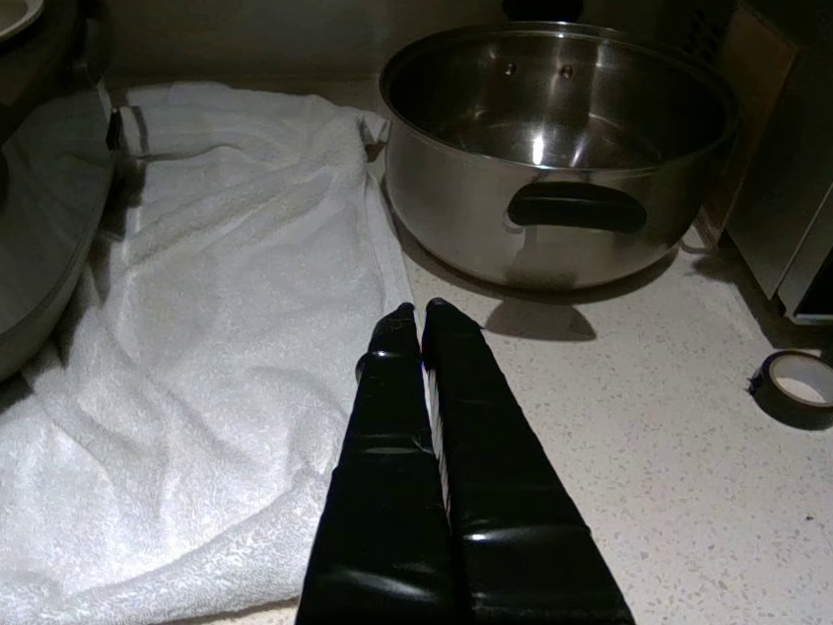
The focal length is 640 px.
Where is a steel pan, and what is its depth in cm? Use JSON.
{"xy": [556, 141], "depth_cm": 54.6}
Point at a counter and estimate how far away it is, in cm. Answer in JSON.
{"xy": [680, 468], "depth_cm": 35.1}
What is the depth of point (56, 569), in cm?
30.6
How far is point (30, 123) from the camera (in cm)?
34.2
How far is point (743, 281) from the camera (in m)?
0.449
